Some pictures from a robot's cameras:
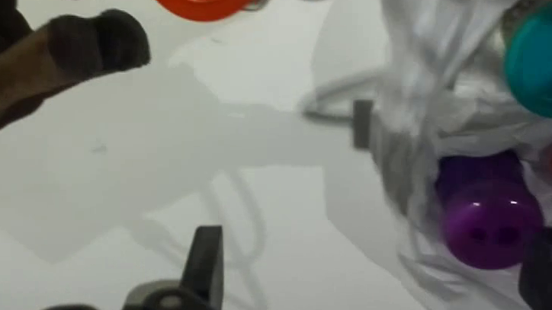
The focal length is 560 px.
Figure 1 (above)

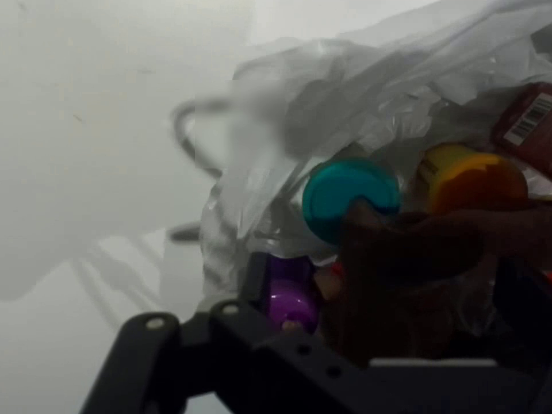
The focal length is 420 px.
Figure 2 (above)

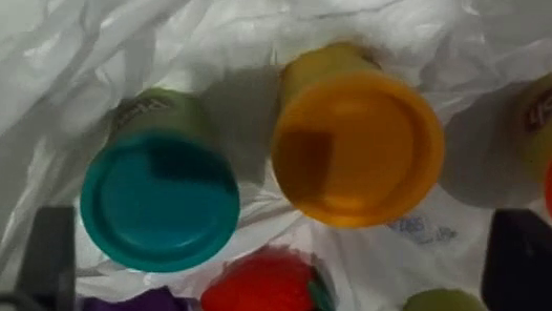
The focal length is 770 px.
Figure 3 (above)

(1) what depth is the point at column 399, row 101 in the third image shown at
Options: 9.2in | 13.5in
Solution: 9.2in
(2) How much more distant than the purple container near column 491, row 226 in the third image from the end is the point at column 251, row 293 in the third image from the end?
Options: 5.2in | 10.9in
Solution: 5.2in
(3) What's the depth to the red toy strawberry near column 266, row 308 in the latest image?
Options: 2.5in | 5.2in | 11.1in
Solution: 11.1in
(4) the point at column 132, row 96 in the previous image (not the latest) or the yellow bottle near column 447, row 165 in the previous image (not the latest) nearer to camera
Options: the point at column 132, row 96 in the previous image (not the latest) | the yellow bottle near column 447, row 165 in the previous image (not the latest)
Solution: the yellow bottle near column 447, row 165 in the previous image (not the latest)
